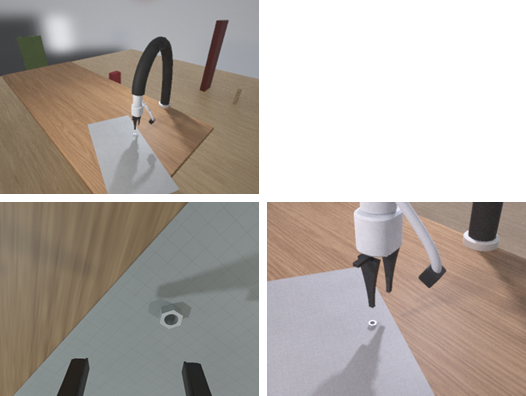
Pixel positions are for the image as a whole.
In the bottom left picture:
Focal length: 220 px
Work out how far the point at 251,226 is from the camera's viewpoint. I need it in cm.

10.6 cm

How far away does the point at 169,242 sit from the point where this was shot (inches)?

4.4 in

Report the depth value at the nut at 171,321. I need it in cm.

13.8 cm

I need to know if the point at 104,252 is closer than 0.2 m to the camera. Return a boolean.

true

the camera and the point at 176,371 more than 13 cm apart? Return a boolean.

true

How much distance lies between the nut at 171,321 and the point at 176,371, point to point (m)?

0.053 m

